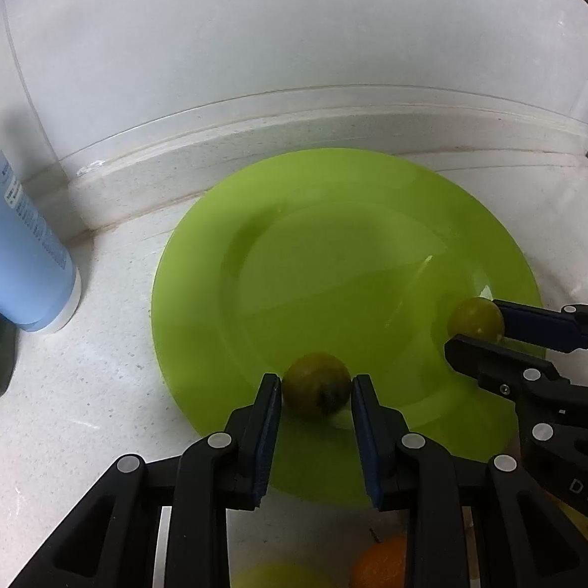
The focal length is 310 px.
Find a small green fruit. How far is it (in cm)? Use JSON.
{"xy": [317, 384], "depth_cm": 11.2}
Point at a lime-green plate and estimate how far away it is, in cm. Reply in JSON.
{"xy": [345, 246], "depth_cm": 17.9}
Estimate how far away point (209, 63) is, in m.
0.137
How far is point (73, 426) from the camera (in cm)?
12.1
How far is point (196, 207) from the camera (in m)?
0.168
